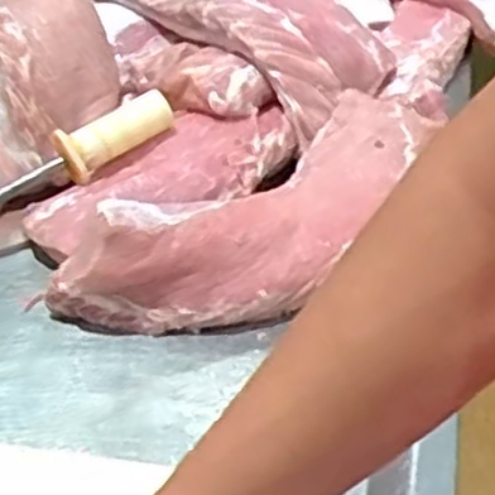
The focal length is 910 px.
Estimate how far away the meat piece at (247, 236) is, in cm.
74.6
